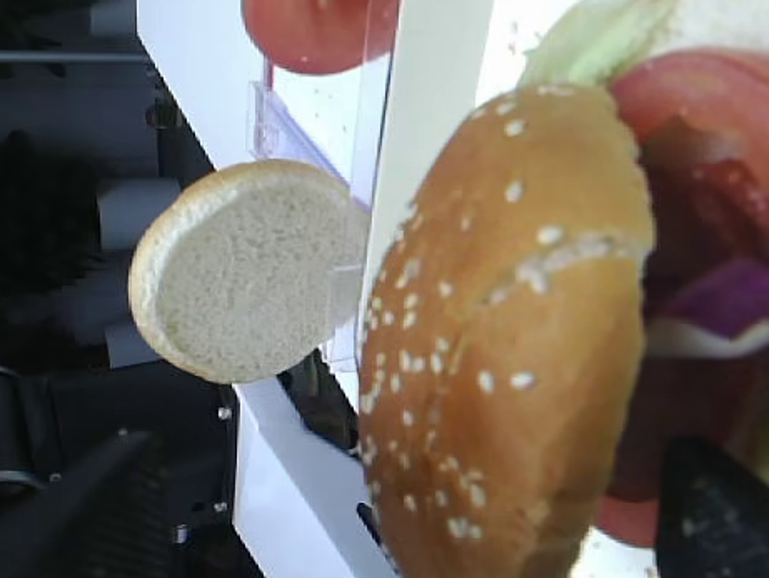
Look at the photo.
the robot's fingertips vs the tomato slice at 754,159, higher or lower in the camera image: lower
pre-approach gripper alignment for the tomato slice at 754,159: right 5 cm, up 5 cm
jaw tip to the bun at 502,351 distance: 3 cm
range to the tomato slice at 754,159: 12 cm
